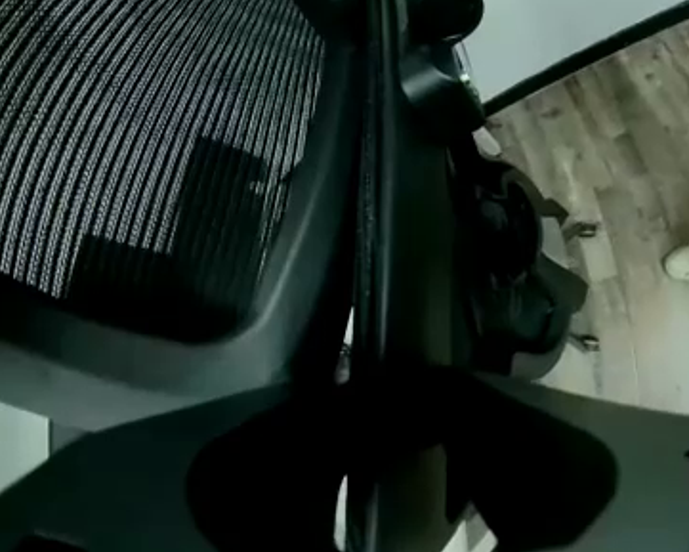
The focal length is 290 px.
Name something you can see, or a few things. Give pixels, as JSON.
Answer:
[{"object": "mesh", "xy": [69, 102]}]

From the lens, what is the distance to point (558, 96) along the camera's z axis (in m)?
0.751

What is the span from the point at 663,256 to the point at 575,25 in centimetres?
81.4

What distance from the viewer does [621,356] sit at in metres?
0.606

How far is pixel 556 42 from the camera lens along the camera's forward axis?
619 mm

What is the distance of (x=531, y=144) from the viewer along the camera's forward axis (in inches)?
33.37

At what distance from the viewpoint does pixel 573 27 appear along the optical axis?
1.794ft

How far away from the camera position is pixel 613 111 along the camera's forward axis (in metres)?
0.600

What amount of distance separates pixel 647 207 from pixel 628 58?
57.0 centimetres

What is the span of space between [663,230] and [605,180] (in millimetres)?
240

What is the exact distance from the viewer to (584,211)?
2.317 ft

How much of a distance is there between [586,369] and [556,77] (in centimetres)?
104.7

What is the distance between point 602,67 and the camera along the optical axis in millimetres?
604

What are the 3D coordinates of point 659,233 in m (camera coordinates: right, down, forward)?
(0.888, -0.081, 0.527)

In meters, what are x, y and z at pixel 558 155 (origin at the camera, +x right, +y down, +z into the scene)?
(0.736, -0.402, 0.769)
